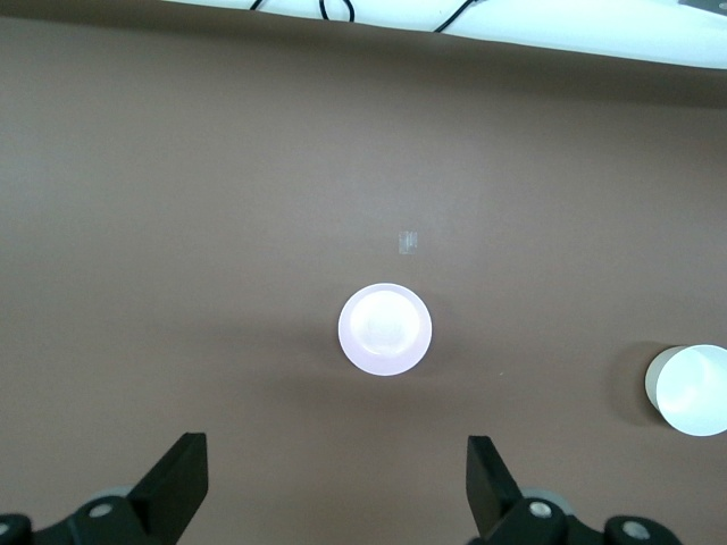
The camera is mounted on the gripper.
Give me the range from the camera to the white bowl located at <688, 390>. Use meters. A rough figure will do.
0.57 m
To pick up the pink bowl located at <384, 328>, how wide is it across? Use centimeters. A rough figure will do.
13 cm
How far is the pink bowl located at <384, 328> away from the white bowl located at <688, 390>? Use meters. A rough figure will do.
0.40 m
